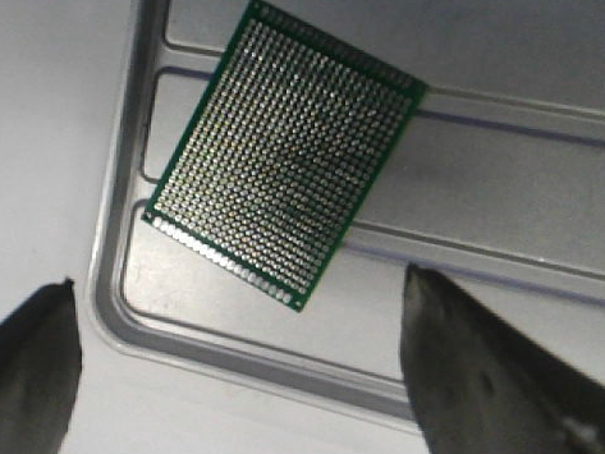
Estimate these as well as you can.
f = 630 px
Does the extended centerline of the gripper come within 38 mm of the thin green circuit board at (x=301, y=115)? Yes or no? Yes
Does the extended centerline of the gripper come within 32 mm of the tray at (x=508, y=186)? Yes or no? No
how far in front of the tool tip is the thin green circuit board, along the approach About 90 mm
Camera-to-tray range? About 186 mm
